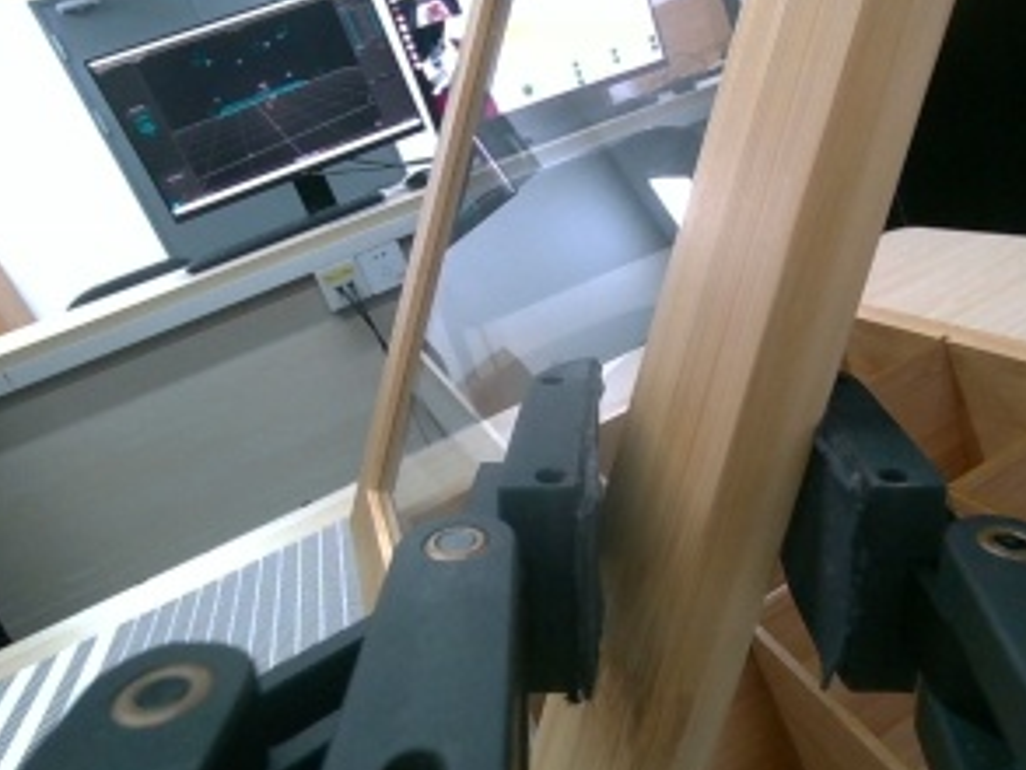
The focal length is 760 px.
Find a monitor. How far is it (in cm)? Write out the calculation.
Location: (260, 96)
Opposite edges: (138, 156), (408, 70)
Apparent size = √((408 − 138)² + (156 − 70)²) = 283 px
Physical size ≈ 65.6 cm
Depth = focal length × physical size ÷ apparent size = 760 × 65.6 ÷ 283 = 176.2 cm
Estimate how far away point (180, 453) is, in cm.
149.7
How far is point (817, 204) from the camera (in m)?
0.074
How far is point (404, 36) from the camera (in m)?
1.835
